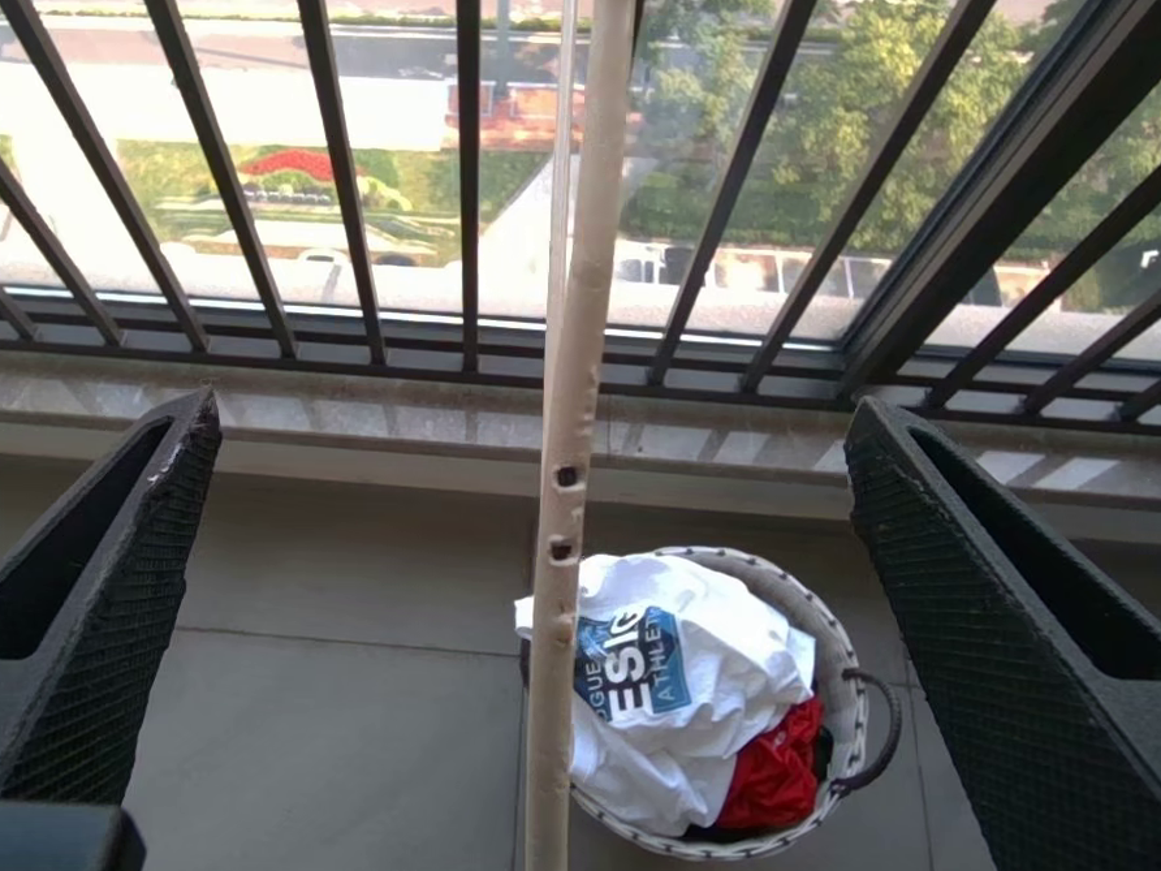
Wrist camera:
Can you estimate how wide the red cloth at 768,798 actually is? Around 3.7 in across.
